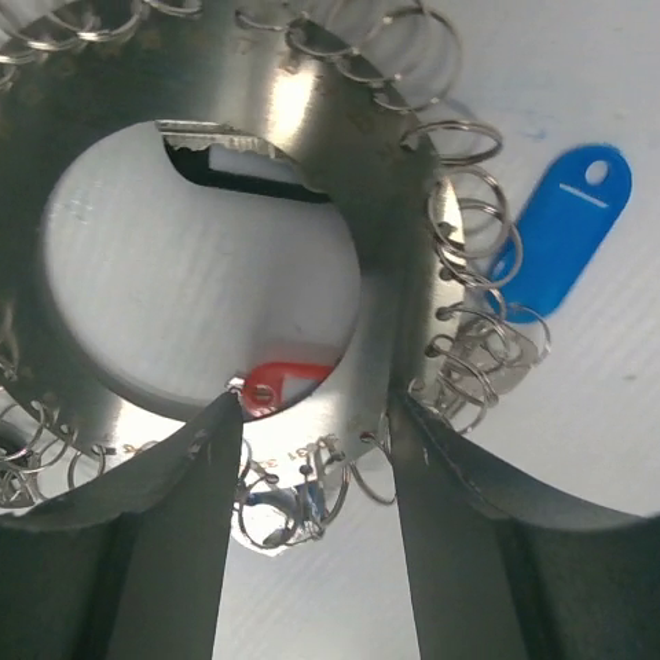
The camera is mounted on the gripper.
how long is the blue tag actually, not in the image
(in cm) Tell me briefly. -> 4.5 cm, roughly.
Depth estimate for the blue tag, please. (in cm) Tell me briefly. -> Looks like 13.5 cm.
